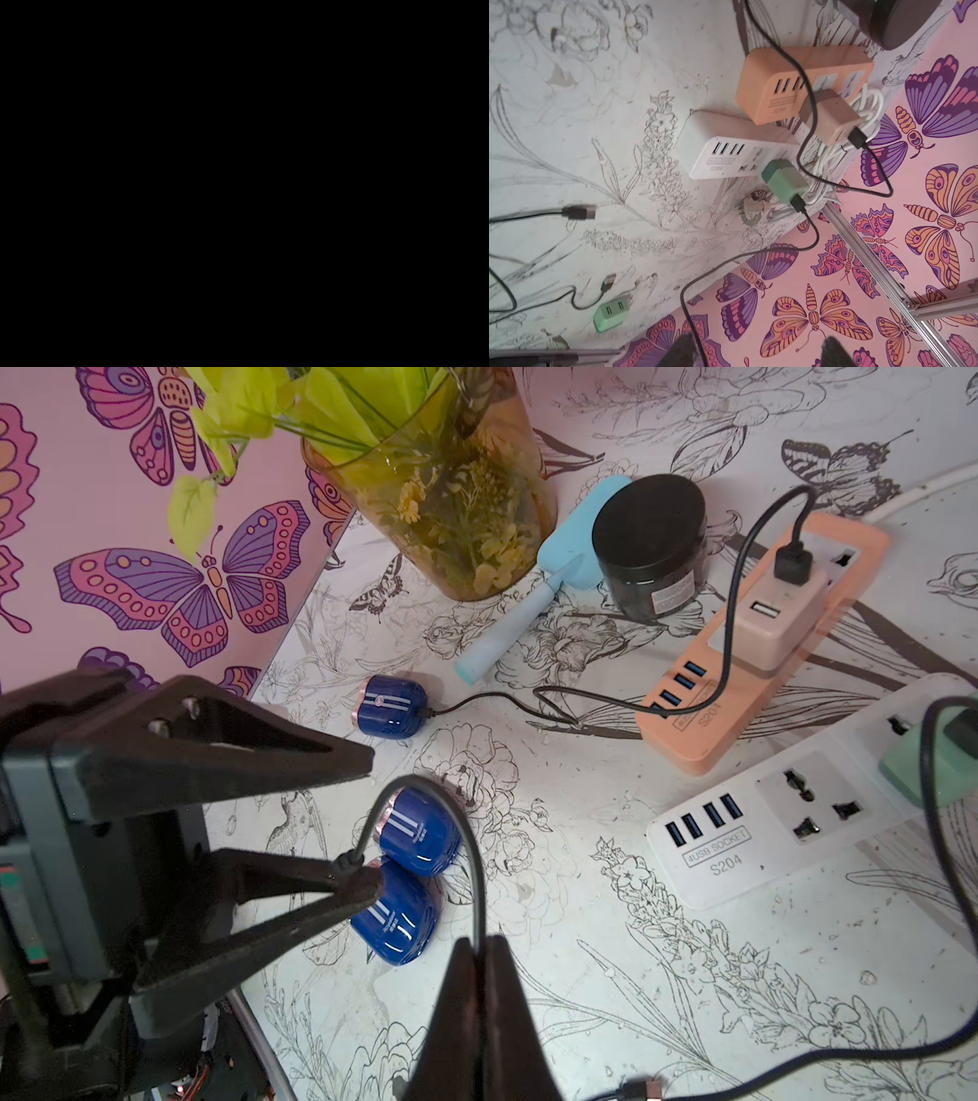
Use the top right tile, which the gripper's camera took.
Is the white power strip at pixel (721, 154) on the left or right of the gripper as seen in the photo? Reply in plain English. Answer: To line up with the white power strip at pixel (721, 154), the gripper must shift left.
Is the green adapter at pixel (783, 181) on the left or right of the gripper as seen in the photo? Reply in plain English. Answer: To line up with the green adapter at pixel (783, 181), the gripper must shift right.
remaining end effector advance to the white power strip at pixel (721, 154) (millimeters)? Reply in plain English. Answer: The forward offset of the white power strip at pixel (721, 154) from the gripper's fingertips along the tool axis is 168 mm.
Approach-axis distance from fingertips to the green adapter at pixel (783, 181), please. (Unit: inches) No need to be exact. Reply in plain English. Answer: Counting only the direction the gripper points, the green adapter at pixel (783, 181) is ahead of the jaw tips by 9 in.
